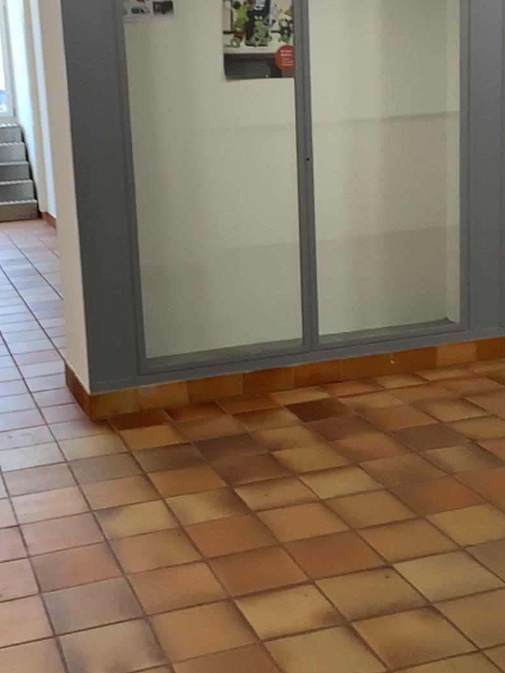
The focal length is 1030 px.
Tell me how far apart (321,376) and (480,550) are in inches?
69.7

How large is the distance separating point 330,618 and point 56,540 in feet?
3.26

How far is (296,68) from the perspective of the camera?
4503 mm

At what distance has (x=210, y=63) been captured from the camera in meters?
4.78

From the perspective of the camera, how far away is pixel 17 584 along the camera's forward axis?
3.10 metres

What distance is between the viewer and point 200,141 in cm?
485

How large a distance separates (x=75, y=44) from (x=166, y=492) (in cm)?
188

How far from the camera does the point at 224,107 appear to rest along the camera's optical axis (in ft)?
15.9

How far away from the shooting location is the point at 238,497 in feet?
12.1

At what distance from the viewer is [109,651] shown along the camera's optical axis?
2.74 meters

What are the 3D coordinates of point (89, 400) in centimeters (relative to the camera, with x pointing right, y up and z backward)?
(-73, -29, -463)

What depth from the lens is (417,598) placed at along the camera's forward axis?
295cm

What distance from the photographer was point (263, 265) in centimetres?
497

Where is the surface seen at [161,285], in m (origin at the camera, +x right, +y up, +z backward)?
(-0.44, 0.25, -4.93)

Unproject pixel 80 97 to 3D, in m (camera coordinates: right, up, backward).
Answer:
(-0.73, 1.01, -4.24)
